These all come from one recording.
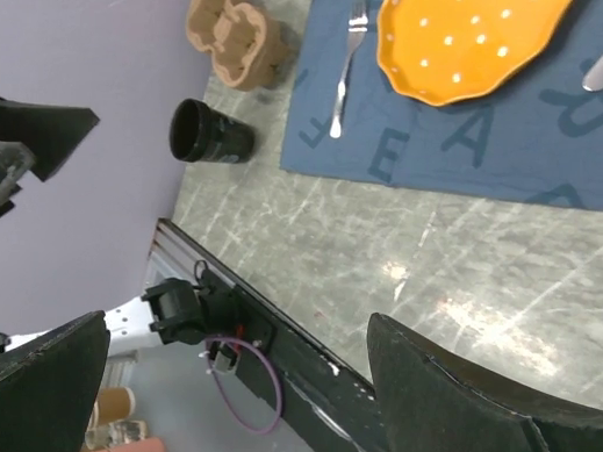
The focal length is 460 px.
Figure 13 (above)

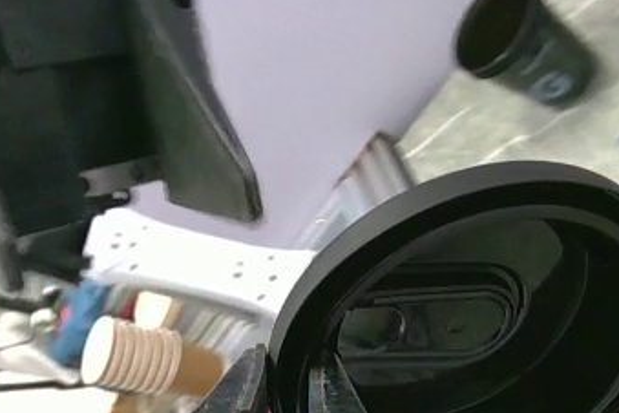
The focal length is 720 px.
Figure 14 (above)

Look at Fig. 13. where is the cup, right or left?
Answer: left
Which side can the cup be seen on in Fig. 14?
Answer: right
